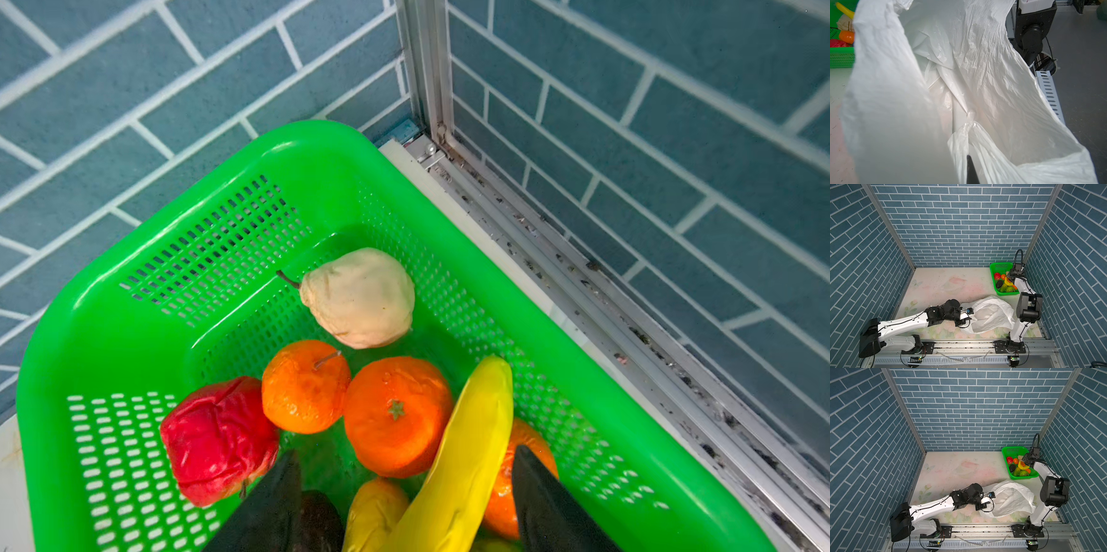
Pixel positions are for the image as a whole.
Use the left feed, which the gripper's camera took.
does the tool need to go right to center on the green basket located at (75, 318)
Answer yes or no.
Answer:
no
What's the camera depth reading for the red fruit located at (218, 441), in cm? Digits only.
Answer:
19.6
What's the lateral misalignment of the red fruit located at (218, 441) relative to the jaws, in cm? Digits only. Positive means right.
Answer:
-10.9
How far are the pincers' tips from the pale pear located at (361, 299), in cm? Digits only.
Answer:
12.4
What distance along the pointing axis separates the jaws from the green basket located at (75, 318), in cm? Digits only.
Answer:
12.4
